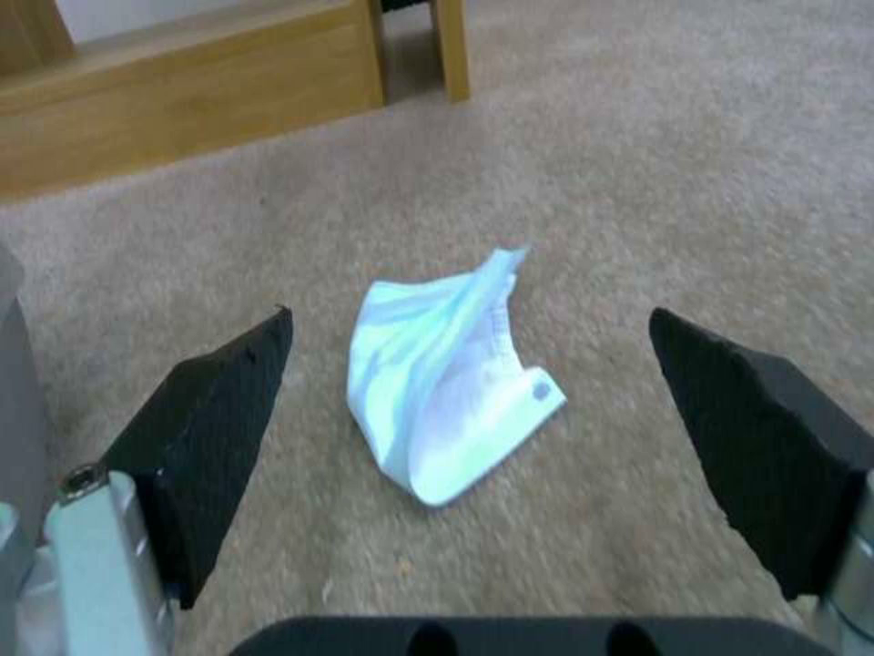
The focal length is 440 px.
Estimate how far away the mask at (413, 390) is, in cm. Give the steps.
Real size ~ 8.5 cm
Edges: (348, 408), (521, 363)
Apparent size = sqrt((521 - 348)**2 + (408 - 363)**2) = 179 px
Distance from the camera = focal length * real size / apparent size = 440 * 8.5 / 179 = 20.9 cm
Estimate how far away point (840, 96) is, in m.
0.355
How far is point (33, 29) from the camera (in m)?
0.728
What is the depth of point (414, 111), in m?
0.518
